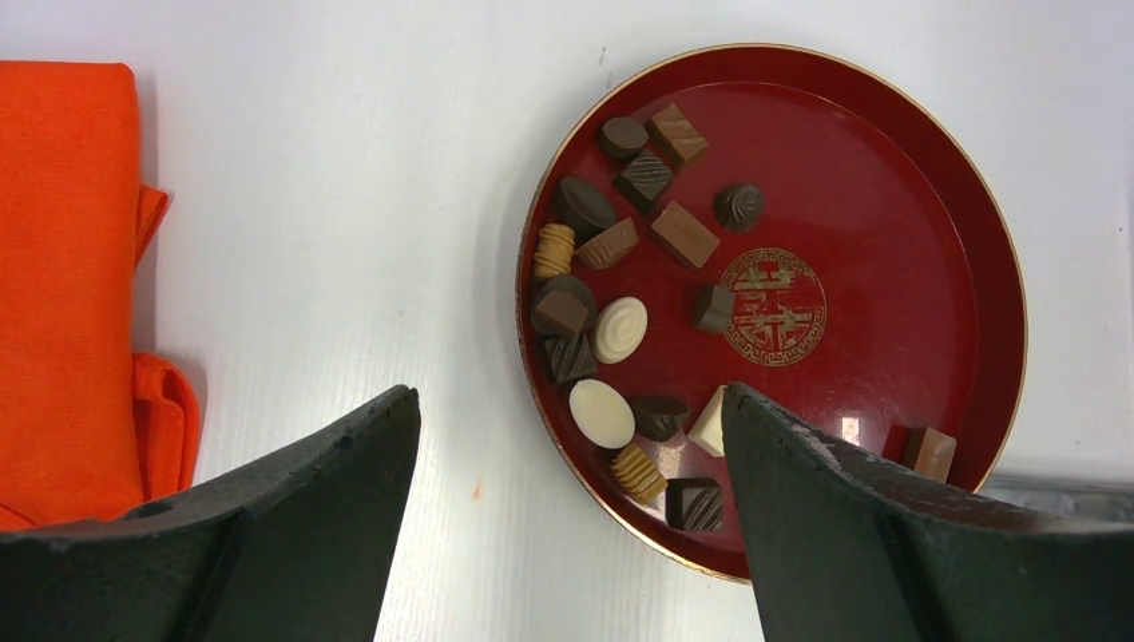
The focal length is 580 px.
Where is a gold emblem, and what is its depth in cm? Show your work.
Pixel: (773, 333)
Edge pixels: (769, 247), (779, 366)
Size in pixels = √((779 − 769)² + (366 − 247)²) = 119 px
Physical size ≈ 7.0 cm
Distance = focal length × physical size / size in pixels = 580 × 7.0 / 119 = 34.1 cm
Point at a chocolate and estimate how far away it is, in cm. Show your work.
Pixel: (678, 230)
Edge pixels: (660, 215), (707, 256)
Size in pixels = √((707 − 660)² + (256 − 215)²) = 62 px
Physical size ≈ 3.5 cm
Distance = focal length × physical size / size in pixels = 580 × 3.5 / 62 = 32.7 cm
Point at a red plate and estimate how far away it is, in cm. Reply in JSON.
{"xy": [872, 337], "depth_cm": 34.6}
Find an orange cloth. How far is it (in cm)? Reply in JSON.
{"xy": [100, 417], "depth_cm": 26.0}
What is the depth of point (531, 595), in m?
0.30
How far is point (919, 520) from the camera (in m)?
0.06
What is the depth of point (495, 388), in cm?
31.0
